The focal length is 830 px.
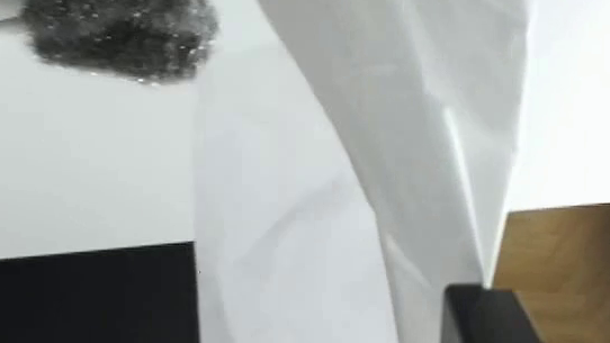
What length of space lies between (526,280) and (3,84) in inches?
65.29

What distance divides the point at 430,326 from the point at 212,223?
0.427 meters

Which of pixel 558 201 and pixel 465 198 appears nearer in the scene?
pixel 465 198

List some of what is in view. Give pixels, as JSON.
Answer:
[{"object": "held tissue", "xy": [388, 46]}]

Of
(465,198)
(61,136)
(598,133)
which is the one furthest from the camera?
(598,133)

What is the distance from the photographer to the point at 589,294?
2.032 metres

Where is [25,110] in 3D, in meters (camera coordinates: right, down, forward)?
(-0.166, -0.035, 0.504)

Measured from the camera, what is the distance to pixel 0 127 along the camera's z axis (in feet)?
1.675

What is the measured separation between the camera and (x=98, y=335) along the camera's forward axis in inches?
25.93

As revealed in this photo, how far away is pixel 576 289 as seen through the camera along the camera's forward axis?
2.009 meters

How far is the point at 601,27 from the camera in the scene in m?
0.528

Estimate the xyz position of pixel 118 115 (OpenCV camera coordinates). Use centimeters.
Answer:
(-11.4, -3.4, 51.7)

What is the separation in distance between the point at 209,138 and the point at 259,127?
1.29 inches

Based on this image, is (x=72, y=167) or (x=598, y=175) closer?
(x=72, y=167)

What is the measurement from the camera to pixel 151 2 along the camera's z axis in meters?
0.409

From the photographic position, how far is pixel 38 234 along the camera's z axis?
57.3 centimetres

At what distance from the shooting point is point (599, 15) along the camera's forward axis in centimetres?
52.1

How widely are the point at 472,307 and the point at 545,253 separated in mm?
1824
